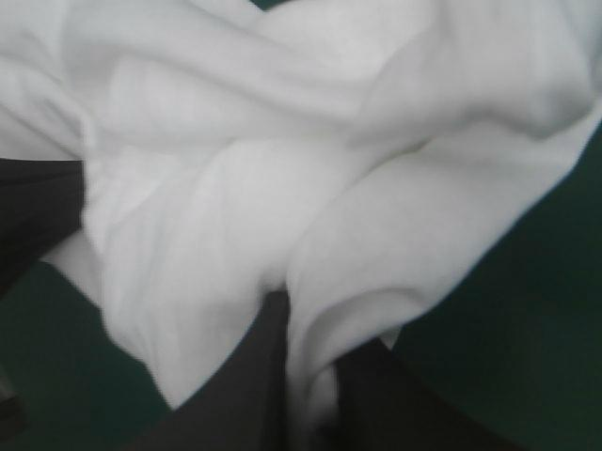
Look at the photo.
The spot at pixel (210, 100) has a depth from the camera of 13.8 centimeters.
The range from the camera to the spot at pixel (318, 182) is 12.5 centimeters.
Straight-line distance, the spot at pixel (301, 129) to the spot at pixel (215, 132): 2.8 centimeters.
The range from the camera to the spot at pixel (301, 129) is 12.8 centimeters.
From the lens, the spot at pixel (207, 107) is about 13.8 centimeters away.
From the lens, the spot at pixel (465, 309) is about 14.5 centimeters away.
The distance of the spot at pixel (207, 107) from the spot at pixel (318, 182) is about 4.2 centimeters.
